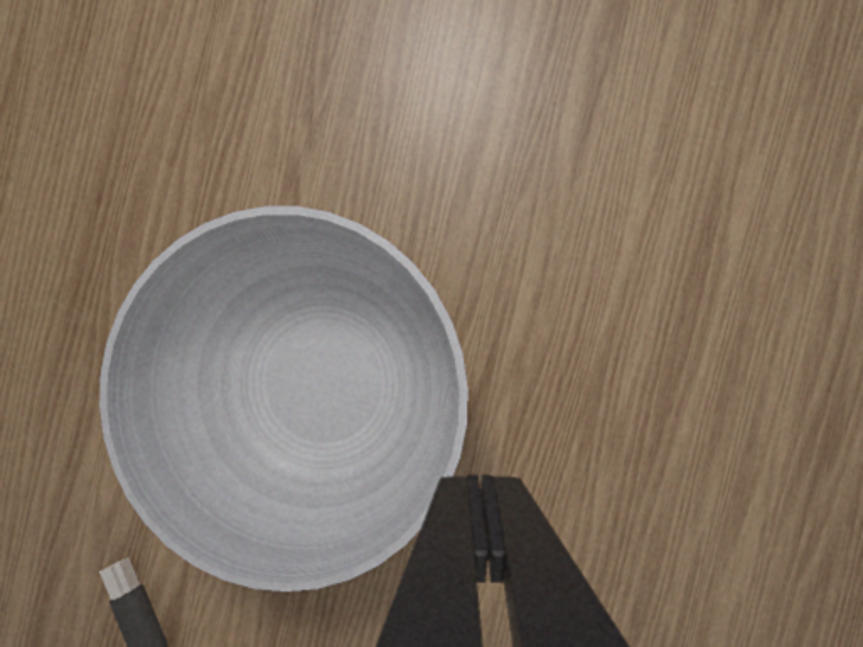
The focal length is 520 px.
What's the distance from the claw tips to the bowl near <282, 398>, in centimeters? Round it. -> Around 16 cm to the bowl near <282, 398>.
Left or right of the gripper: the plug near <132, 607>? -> That's left.
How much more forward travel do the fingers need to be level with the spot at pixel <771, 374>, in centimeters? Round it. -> Roughly 12 cm.
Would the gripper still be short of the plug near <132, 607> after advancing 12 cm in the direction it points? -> No.
